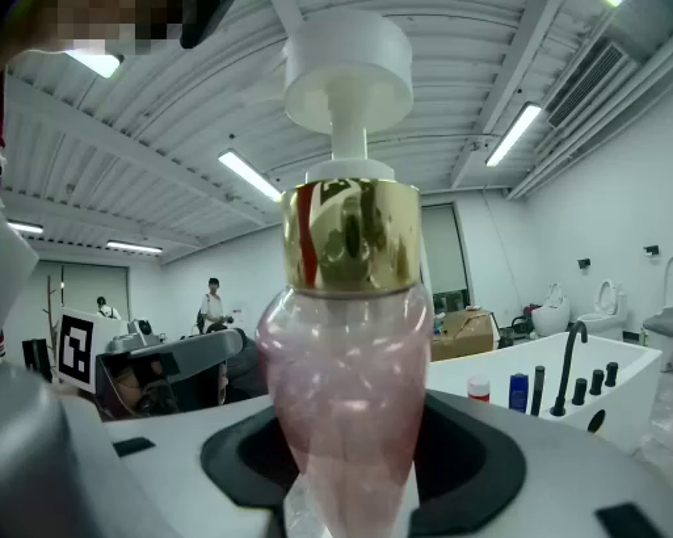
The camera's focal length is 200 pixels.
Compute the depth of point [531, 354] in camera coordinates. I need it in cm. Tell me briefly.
84 cm or so.
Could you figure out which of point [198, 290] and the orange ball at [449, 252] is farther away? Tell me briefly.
I can't answer that: there isn't an orange ball in the photo.
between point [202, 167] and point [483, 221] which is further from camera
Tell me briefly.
Farther: point [483, 221]
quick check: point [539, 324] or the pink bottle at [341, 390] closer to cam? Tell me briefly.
The pink bottle at [341, 390] is nearer the lens.
